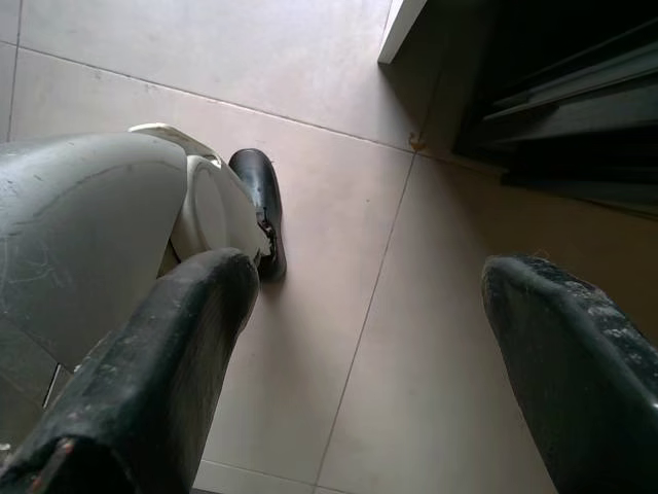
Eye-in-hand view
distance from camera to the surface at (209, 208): 24 centimetres
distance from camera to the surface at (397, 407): 70 centimetres
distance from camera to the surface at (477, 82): 60 centimetres
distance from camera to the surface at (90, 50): 60 centimetres
